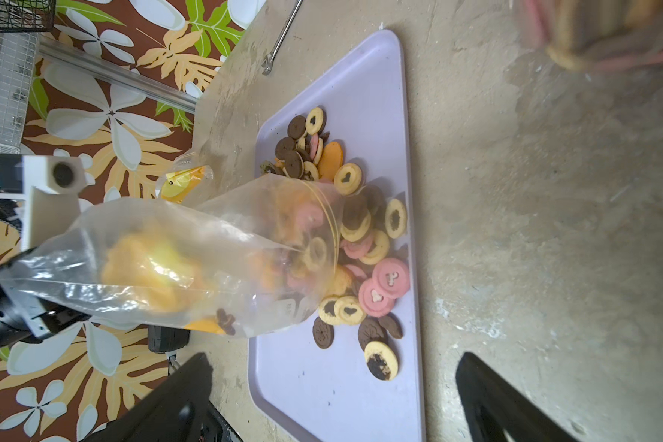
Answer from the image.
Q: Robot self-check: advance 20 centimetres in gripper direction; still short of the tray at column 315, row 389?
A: nope
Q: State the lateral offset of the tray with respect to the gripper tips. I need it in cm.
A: left: 2.0
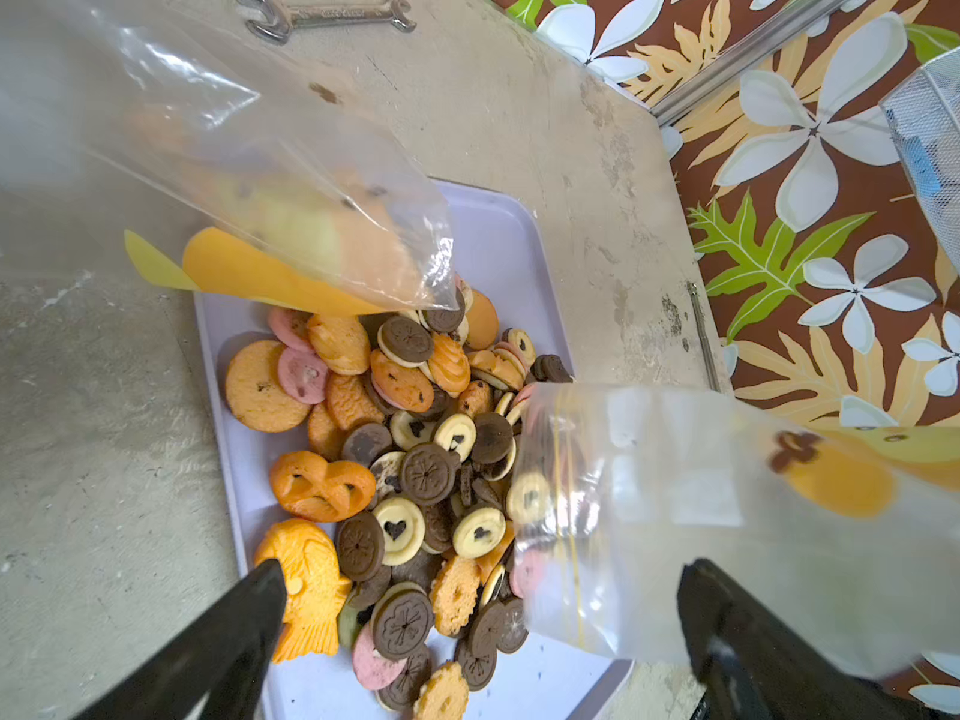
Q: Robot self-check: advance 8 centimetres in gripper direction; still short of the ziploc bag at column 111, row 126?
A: nope
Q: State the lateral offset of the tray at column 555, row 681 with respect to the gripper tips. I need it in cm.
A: right: 4.9
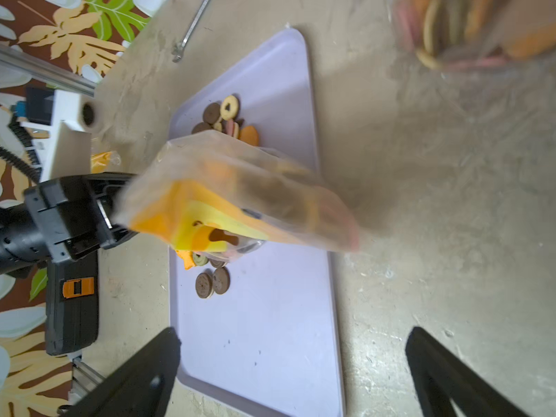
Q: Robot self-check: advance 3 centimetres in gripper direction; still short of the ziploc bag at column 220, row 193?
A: yep
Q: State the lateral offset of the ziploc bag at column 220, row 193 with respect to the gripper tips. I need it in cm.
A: left: 4.1
